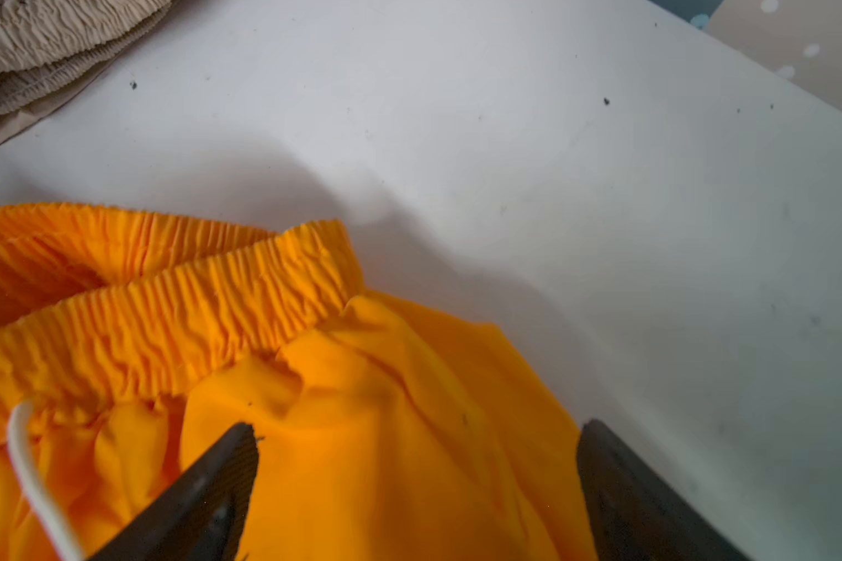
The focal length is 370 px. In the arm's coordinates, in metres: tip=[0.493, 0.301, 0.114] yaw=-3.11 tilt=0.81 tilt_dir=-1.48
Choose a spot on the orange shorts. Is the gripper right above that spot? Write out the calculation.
Orange shorts: pixel (349, 416)
Where the gripper would land: (421, 421)
Error right in the picture ≈ -0.024 m
Error up in the picture ≈ 0.001 m
Picture right, in the arm's axes = (cos(yaw), sin(yaw)) = (cos(-3.11), sin(-3.11)) = (-1.000, -0.032)
Picture up, in the arm's axes = (-sin(yaw), cos(yaw)) = (0.032, -1.000)
Move = error right × picture right + error up × picture up = -0.024 × (-1.000, -0.032) + 0.001 × (0.032, -1.000) = (0.024, 0.000) m
New position = tip + move = (0.493, 0.301) + (0.024, 0.000) = (0.517, 0.301) m
Length of the move = √(0.024² + 0.000²) = 0.024 m
Lined up (within 0.02 m)? 0.024 ≥ 0.02, so no
